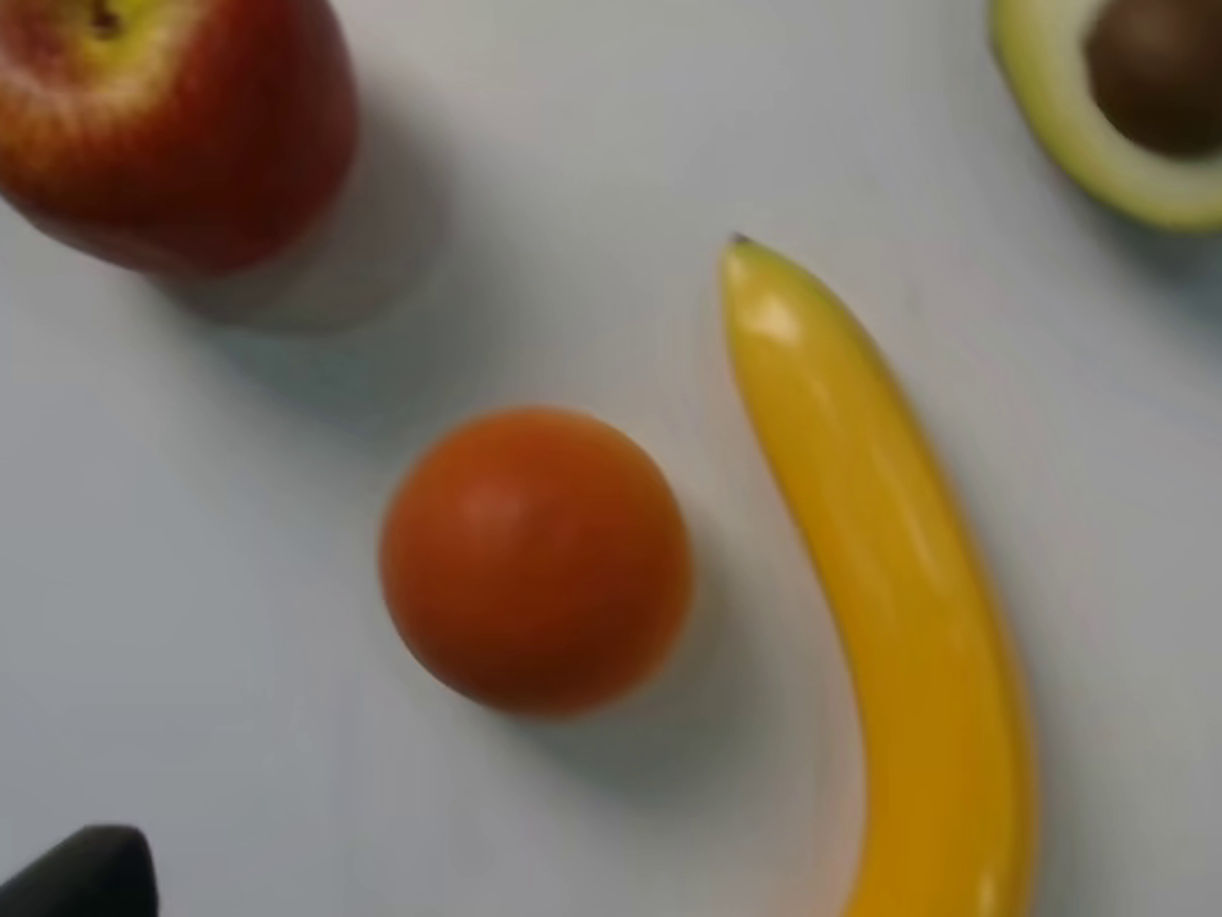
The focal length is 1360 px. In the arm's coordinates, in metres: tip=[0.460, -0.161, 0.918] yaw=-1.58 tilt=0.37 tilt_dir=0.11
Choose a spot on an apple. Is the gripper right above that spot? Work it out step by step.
Apple: pixel (152, 100)
Spot straight below the gripper: (713, 609)
Gap right in the image ≈ -0.104 m
Gap up in the image ≈ 0.102 m
Image right, in the arm's axes = (cos(yaw), sin(yaw)) = (cos(-1.58), sin(-1.58)) = (-0.009, -1.000)
Image up, in the arm's axes = (-sin(yaw), cos(yaw)) = (1.000, -0.009)
Move = gap right × image right + gap up × image up = -0.104 × (-0.009, -1.000) + 0.102 × (1.000, -0.009) = (0.103, 0.103) m
Target = tip + move = (0.460, -0.161) + (0.103, 0.103) = (0.563, -0.058) m
Length of the move = √(0.103² + 0.103²) = 0.146 m
Lined up (within 0.02 m)? 0.146 ≥ 0.02, so no
